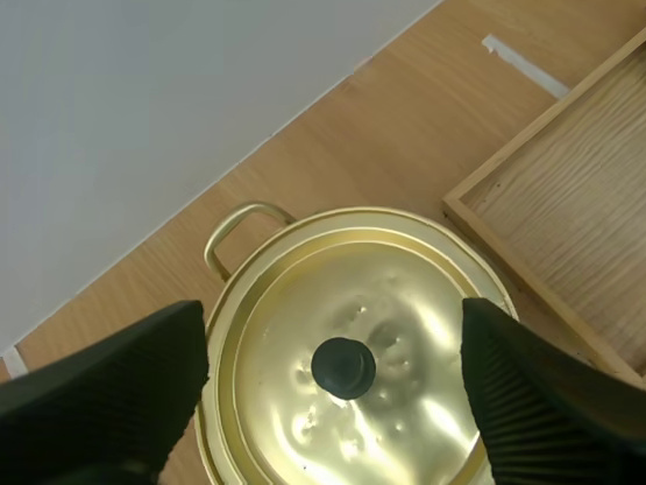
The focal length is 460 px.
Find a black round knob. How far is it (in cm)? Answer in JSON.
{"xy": [342, 365], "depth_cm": 20.2}
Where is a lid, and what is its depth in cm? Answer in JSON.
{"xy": [334, 388], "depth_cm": 20.0}
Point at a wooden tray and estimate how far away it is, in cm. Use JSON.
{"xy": [611, 205], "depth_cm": 29.6}
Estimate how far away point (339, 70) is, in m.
0.38
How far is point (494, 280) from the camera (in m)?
0.23
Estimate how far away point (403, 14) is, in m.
0.38
